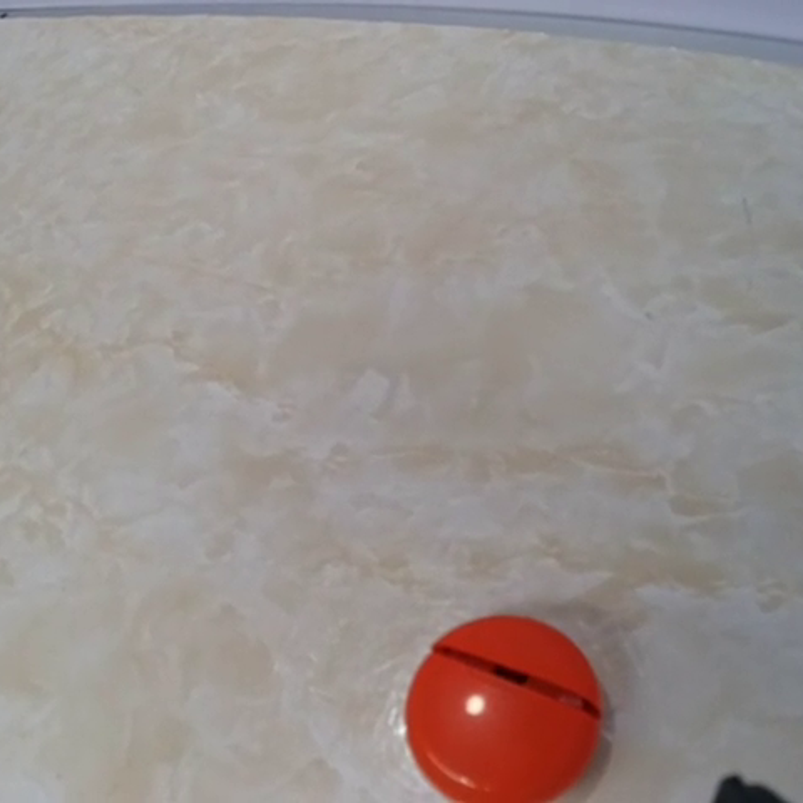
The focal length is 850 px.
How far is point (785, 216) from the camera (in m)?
0.275
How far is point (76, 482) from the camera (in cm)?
30.5
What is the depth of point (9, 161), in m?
0.447
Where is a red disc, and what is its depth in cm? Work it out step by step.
Pixel: (506, 693)
Edges: (407, 709), (599, 709)
Size in the image = 599 - 407 = 192 px
True size: about 4.8 cm
Depth = focal length * true size / size in the image = 850 * 4.8 / 192 = 21.2 cm
